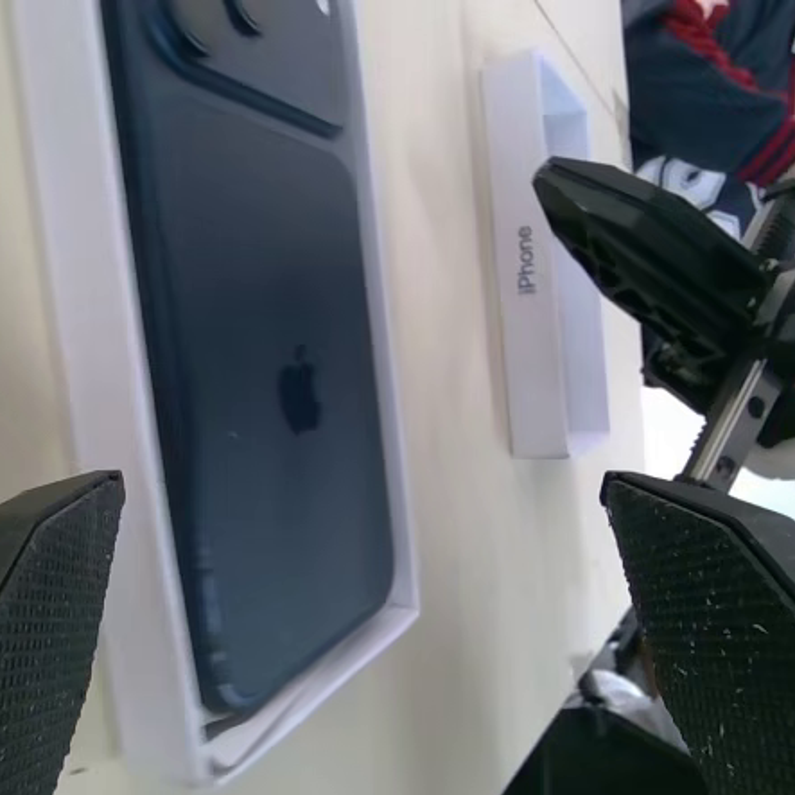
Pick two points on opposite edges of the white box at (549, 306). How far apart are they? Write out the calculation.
Real size ≈ 18.4 cm
Endpoints: (532, 50), (560, 457)
Size in pixels = √((560 − 532)² + (457 − 50)²) = 408 px
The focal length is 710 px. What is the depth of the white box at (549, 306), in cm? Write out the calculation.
Distance = focal length × real size / size in pixels = 710 × 18.4 / 408 = 32.0 cm
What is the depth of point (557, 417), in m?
0.321
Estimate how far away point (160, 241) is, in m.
0.130
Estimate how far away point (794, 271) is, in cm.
19.1
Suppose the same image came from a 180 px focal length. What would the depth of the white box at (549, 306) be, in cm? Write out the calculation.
Distance = focal length × real size / size in pixels = 180 × 18.4 / 408 = 8.1 cm
